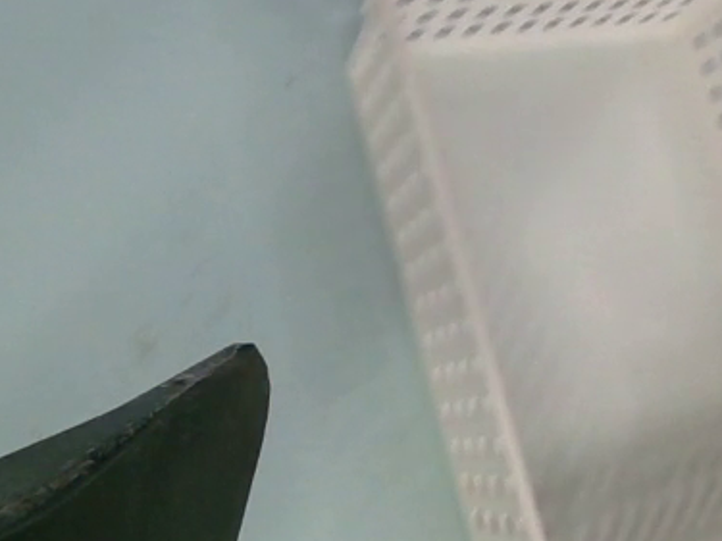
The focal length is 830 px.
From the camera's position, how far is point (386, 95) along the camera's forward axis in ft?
1.131

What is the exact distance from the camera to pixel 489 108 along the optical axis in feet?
1.317

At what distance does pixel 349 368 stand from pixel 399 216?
2.67 inches

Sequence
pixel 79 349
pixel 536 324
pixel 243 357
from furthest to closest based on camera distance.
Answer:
1. pixel 536 324
2. pixel 79 349
3. pixel 243 357

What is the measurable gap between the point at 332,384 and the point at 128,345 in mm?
80

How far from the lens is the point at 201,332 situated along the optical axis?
345 millimetres

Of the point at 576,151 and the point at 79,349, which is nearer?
the point at 79,349

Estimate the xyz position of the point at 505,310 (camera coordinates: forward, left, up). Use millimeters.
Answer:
(383, -68, -19)

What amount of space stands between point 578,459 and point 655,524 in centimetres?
5.2

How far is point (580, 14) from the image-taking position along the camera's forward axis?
395 millimetres

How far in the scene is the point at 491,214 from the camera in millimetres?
390

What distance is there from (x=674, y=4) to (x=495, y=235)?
15.8cm

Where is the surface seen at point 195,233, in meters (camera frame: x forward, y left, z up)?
(0.352, 0.065, 0.015)

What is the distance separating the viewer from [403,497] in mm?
352

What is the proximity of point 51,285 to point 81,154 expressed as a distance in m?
0.053

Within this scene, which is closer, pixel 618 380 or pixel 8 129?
pixel 8 129

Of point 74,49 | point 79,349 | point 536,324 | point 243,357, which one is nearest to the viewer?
point 243,357

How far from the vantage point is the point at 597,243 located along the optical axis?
1.324ft

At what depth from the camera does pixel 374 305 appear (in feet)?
1.205

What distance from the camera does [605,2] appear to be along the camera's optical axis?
0.390 meters

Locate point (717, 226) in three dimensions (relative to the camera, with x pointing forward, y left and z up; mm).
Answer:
(425, -193, 24)

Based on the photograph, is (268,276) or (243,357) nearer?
(243,357)

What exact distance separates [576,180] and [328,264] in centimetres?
13.6
